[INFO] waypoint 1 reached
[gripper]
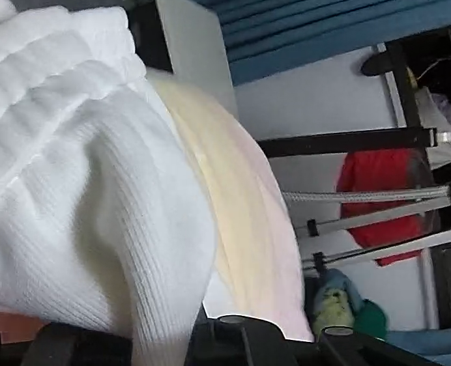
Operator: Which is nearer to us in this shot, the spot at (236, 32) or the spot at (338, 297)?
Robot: the spot at (338, 297)
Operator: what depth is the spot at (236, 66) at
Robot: about 183 cm
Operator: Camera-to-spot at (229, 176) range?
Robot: about 52 cm
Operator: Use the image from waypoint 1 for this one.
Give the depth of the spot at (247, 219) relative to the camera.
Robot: about 53 cm
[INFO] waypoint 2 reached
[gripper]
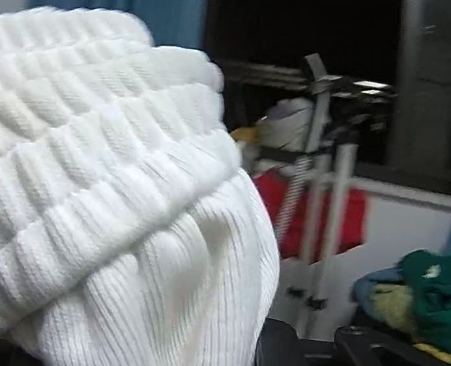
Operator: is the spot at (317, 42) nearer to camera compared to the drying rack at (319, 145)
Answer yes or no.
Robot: no
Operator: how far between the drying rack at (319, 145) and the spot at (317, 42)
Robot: about 83 cm
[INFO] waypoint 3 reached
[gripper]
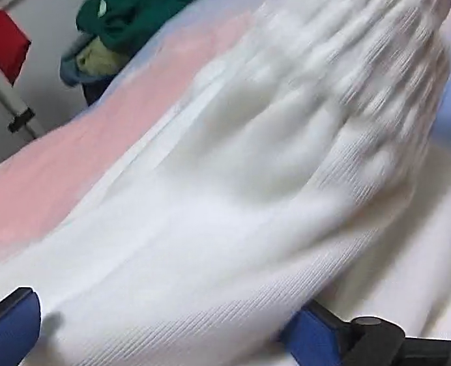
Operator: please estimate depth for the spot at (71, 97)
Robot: about 173 cm
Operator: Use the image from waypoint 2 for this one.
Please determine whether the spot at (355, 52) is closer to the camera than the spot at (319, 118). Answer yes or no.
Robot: no
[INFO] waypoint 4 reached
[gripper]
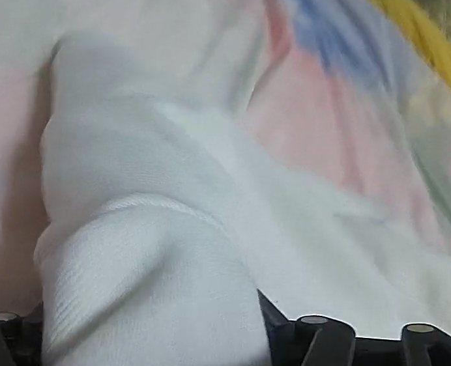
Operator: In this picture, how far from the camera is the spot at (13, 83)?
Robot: about 22 cm
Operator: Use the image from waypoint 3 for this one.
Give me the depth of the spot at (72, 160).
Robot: about 53 cm
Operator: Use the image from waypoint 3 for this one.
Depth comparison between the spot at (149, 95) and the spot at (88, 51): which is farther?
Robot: the spot at (88, 51)
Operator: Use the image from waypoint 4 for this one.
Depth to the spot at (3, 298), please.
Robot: about 16 cm
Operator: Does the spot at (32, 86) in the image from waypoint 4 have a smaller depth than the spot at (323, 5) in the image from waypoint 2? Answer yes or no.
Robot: yes
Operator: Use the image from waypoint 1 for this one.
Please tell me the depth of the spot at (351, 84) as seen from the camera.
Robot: about 178 cm
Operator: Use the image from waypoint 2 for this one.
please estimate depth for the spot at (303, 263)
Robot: about 142 cm
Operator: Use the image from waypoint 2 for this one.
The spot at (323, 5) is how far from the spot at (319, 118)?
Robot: about 89 cm
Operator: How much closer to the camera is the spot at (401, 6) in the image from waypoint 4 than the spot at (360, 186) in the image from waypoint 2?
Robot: 83 cm
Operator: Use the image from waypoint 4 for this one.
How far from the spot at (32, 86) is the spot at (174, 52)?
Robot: about 14 cm
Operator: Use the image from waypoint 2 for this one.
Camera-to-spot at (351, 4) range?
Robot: about 190 cm
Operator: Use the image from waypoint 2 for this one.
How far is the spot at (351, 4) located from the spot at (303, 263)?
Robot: about 113 cm
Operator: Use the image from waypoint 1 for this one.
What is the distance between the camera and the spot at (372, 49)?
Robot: about 175 cm
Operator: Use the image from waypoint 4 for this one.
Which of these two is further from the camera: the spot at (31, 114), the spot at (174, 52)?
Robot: the spot at (174, 52)
